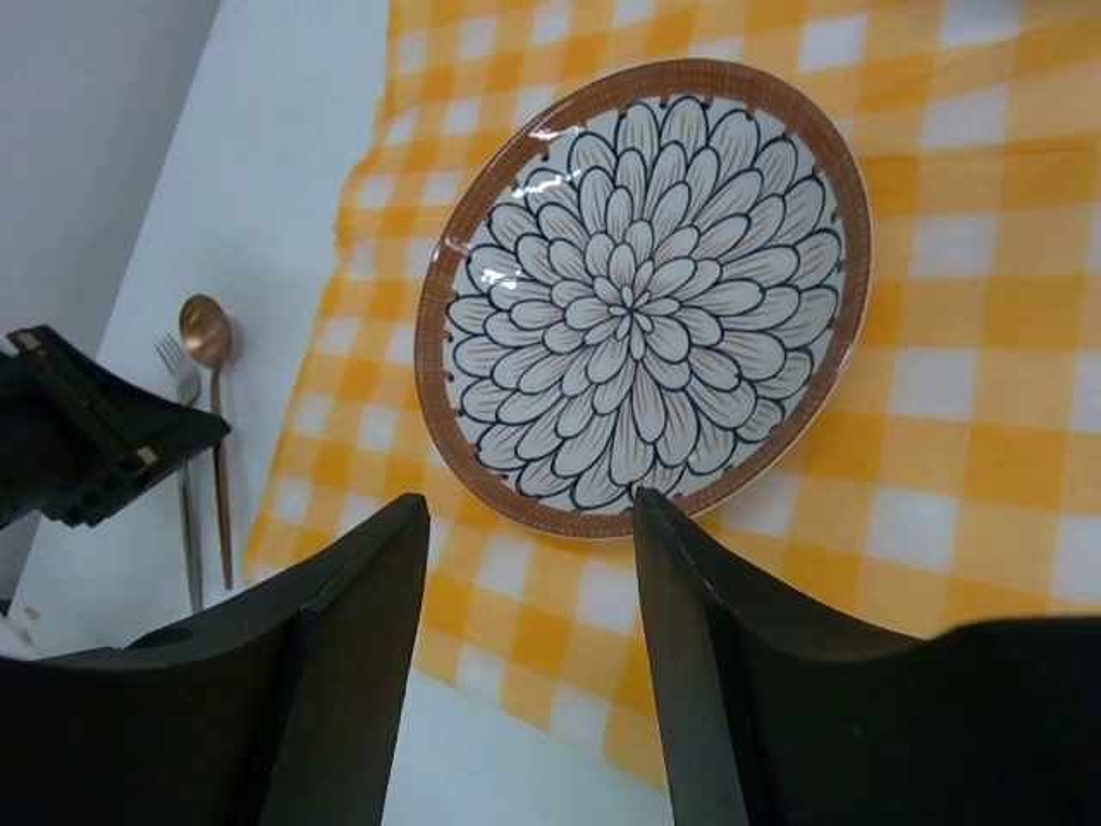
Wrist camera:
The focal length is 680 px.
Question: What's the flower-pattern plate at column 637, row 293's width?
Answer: ~7.9 in

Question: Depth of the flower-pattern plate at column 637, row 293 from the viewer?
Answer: ~11.8 in

